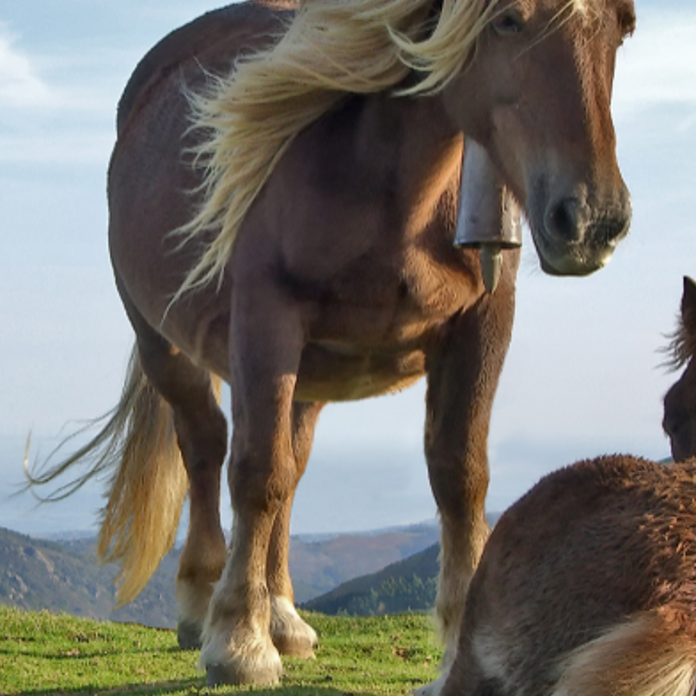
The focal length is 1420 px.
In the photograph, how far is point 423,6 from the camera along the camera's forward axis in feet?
24.3

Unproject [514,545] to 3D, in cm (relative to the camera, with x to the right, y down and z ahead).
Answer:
(67, 79, 572)

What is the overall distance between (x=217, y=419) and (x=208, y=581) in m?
1.26

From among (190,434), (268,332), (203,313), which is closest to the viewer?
(268,332)

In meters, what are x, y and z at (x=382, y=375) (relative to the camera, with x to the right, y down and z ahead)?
(0.21, 0.17, 8.75)

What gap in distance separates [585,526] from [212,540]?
241 inches

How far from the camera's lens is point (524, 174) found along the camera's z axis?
6.46 m

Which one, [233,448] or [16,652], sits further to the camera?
[16,652]

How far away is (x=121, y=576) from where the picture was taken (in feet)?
43.1

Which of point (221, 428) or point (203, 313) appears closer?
point (203, 313)

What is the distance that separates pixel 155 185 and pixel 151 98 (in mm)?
1119

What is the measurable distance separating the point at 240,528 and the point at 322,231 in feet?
5.80

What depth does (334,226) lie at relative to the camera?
7.93 metres

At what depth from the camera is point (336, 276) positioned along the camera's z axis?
800cm

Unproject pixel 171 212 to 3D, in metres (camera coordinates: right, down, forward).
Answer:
(-1.25, -0.96, 10.14)

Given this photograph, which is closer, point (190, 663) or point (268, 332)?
point (268, 332)

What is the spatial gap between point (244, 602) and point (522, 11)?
387cm

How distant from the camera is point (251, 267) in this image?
8.20 m

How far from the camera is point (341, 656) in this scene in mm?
11026

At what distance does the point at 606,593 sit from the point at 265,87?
4.08 metres

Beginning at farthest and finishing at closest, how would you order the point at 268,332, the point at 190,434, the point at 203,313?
the point at 190,434 → the point at 203,313 → the point at 268,332

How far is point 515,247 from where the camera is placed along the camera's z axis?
7539mm

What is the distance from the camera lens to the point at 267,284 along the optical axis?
8132 mm
